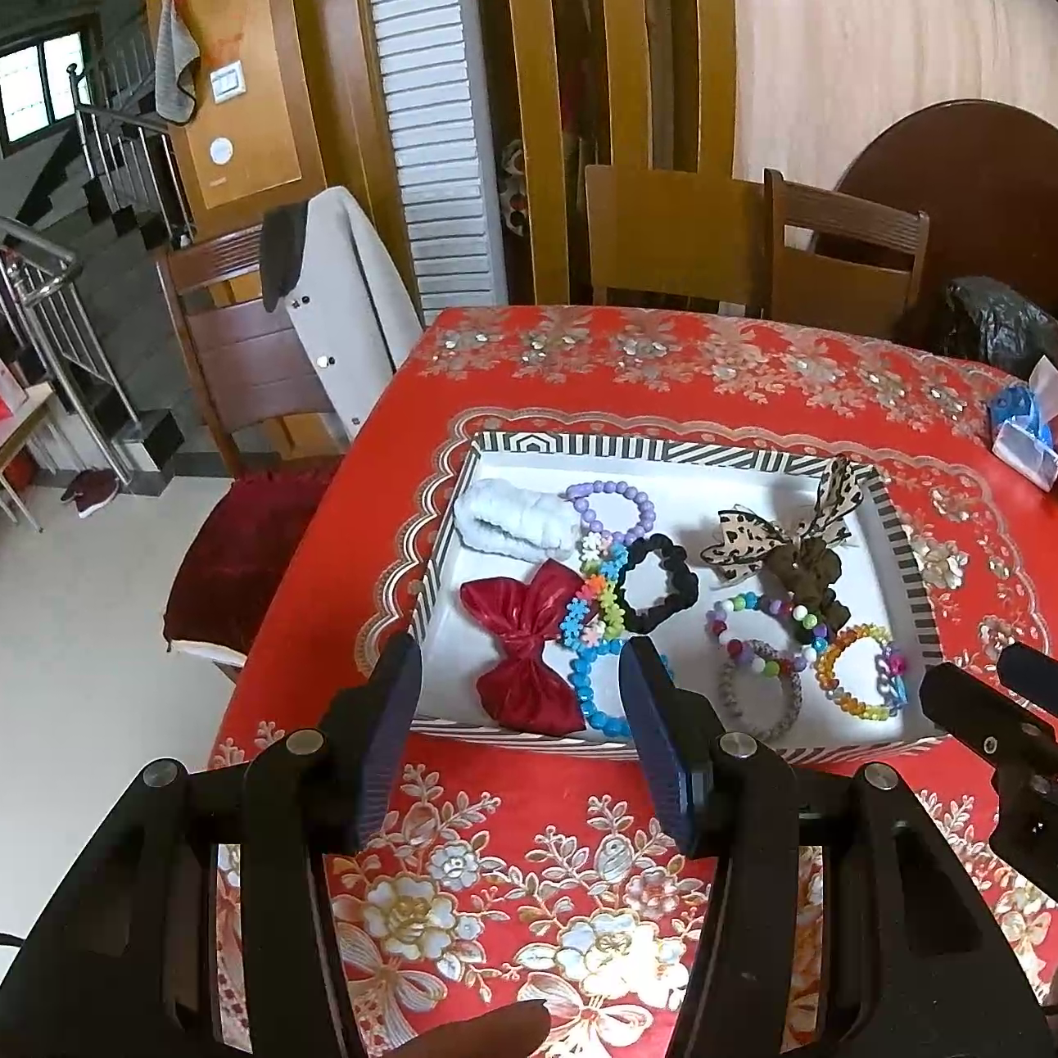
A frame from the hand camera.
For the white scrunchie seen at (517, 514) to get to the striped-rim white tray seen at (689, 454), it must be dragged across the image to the right.
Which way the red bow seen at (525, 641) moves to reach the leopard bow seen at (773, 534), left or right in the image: right.
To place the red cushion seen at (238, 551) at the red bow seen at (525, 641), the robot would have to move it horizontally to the right in the image.
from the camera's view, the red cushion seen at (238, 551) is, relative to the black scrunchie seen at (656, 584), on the left.
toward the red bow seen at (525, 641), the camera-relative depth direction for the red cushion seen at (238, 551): closer
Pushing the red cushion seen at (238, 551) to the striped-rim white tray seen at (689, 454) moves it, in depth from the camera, closer
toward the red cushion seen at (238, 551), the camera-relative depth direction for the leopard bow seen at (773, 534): farther
